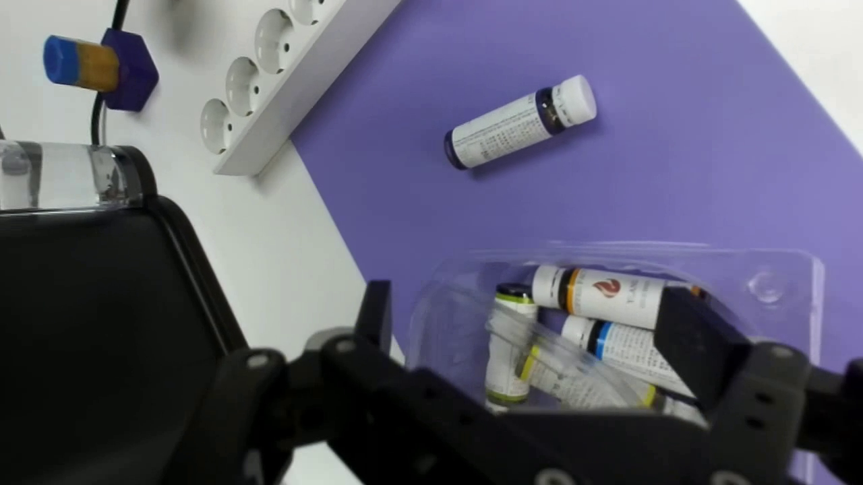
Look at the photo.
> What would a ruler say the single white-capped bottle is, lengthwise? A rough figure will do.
0.08 m
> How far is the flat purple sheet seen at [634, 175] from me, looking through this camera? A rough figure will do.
0.24 m
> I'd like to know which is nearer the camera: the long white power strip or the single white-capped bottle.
the single white-capped bottle
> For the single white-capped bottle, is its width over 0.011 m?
yes
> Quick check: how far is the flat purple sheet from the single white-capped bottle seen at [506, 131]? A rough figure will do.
0.07 m
